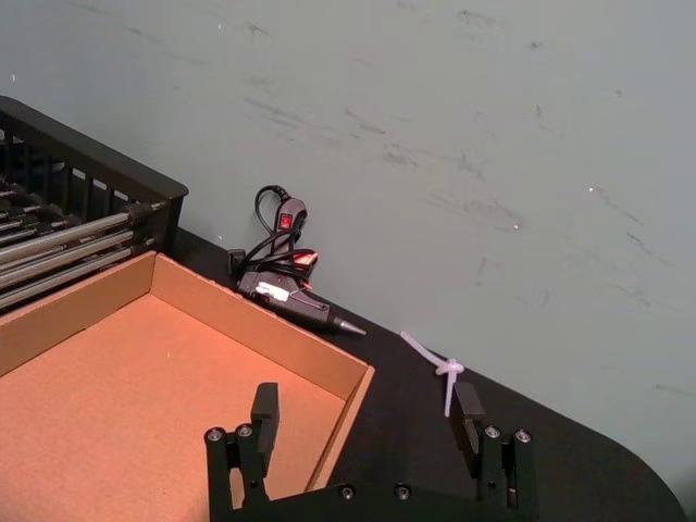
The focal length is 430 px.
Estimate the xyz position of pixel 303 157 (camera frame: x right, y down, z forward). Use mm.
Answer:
(-43, -103, 399)

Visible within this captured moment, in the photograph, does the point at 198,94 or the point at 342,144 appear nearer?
the point at 342,144

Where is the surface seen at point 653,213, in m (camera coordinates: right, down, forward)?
(0.230, -0.041, 0.323)

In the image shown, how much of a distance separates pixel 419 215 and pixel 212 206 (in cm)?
22.0

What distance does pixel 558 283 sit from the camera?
0.364m

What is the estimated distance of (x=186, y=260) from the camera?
1.397 feet

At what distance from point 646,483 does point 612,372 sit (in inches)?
3.89

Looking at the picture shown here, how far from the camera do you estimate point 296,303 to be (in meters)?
0.388

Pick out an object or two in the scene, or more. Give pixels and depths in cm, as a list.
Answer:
- brown box [132,393]: 27.2 cm

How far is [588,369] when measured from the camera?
38.2 cm

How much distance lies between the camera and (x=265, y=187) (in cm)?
41.9

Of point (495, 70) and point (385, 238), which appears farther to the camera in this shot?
point (385, 238)

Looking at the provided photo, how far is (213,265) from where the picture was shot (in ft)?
1.424

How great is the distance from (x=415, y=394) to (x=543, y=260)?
0.516ft

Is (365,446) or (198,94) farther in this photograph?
(198,94)

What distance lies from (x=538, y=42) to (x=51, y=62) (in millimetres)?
487

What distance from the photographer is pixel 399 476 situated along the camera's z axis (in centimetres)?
29.0

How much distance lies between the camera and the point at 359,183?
39.0 centimetres
